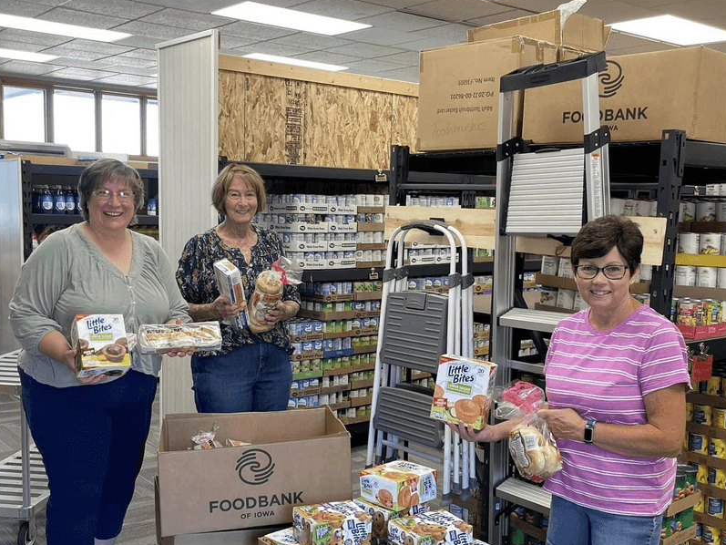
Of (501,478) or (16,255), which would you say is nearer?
(501,478)

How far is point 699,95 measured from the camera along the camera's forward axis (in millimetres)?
2365

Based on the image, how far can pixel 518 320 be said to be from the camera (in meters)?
2.43

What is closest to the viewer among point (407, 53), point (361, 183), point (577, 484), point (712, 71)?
point (577, 484)

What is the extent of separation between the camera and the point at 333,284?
485 centimetres

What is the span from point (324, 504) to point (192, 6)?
697 centimetres

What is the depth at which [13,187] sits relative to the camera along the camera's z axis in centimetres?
601

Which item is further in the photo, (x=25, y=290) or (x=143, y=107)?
(x=143, y=107)

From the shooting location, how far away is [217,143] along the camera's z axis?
403cm

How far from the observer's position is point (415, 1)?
7.75 meters

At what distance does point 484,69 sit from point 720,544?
1977 millimetres

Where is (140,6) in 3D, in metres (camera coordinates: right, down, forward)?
(-2.30, -2.74, 8.25)

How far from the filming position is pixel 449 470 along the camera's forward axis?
8.24ft

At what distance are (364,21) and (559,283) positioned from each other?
6594mm

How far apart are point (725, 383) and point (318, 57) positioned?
8585 mm

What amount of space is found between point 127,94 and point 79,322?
12.7 metres

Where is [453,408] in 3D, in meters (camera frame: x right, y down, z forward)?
(0.25, 0.37, 2.12)

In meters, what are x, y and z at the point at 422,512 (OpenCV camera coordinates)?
(0.18, 0.72, 2.32)

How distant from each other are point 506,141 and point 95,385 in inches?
60.7

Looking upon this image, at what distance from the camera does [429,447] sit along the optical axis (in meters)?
2.64

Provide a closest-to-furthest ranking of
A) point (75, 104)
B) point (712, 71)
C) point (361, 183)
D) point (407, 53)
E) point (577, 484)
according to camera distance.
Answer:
point (577, 484) → point (712, 71) → point (361, 183) → point (407, 53) → point (75, 104)

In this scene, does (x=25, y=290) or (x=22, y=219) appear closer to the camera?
(x=25, y=290)

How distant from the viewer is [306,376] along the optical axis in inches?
187
